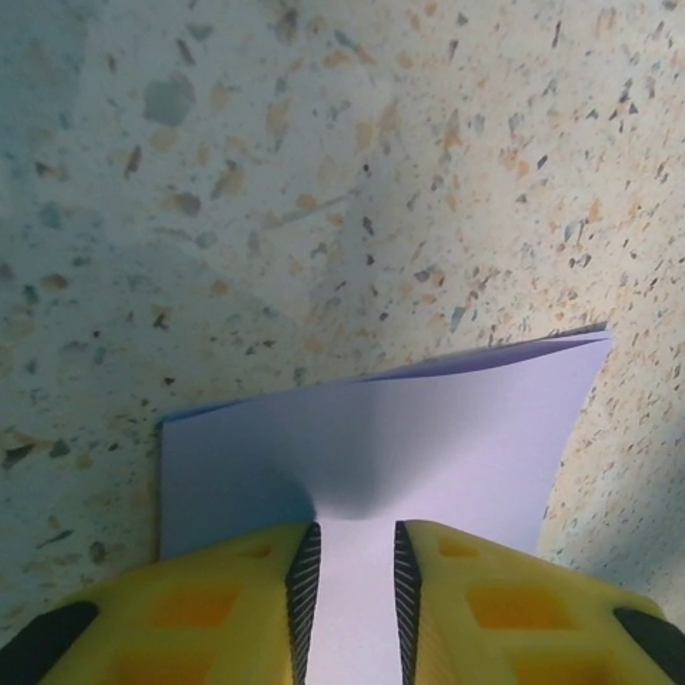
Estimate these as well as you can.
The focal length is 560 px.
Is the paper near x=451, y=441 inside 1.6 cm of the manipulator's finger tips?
no

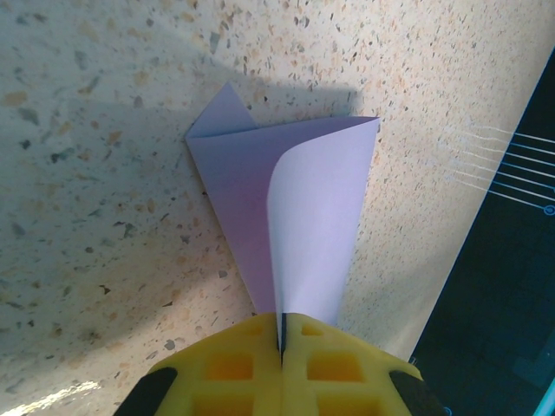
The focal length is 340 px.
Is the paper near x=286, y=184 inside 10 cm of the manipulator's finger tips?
yes

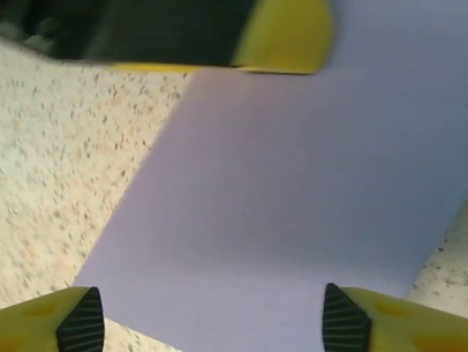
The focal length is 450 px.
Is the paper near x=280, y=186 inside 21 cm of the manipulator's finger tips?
yes

